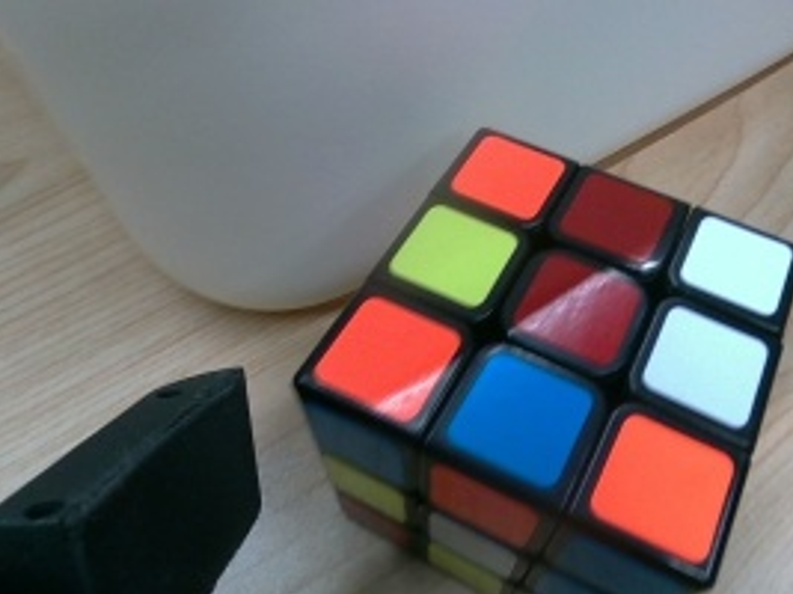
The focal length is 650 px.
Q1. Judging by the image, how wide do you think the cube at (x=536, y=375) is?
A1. 5.5 cm

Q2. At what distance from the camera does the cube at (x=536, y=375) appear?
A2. 8.3 cm

